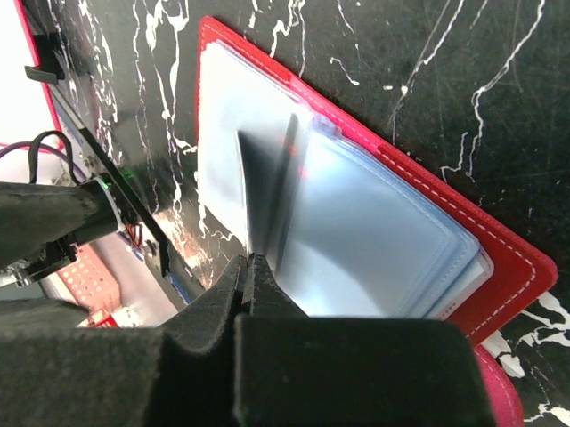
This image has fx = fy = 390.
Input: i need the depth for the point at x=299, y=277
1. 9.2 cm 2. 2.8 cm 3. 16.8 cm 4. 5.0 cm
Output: 3. 16.8 cm
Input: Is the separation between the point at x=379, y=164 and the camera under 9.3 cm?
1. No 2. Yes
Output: 1. No
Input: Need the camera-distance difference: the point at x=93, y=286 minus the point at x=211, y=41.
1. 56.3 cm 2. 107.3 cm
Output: 1. 56.3 cm
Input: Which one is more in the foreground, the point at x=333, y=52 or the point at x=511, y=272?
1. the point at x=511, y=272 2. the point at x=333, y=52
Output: 1. the point at x=511, y=272
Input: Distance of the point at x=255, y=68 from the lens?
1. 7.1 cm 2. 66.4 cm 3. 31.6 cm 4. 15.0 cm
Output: 4. 15.0 cm
